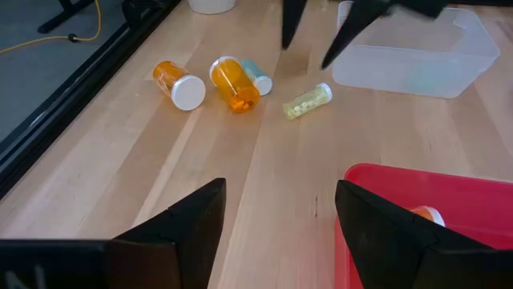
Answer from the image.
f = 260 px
What width must the gripper clear to close on the translucent orange medicine bottle near (x=239, y=92)?
a: 17.1 cm
b: 4.2 cm
c: 2.0 cm
d: 8.4 cm
b
What width must the gripper clear to close on the white cap near (x=187, y=91)?
a: 8.5 cm
b: 16.2 cm
c: 4.4 cm
c
The translucent orange medicine bottle near (x=239, y=92) length?
a: 4.0 cm
b: 15.6 cm
c: 7.9 cm
c
Distance of the small yellowish vial near (x=316, y=97) relative to the white cap near (x=187, y=91)?
a: 26.7 cm
b: 43.9 cm
c: 16.3 cm
c
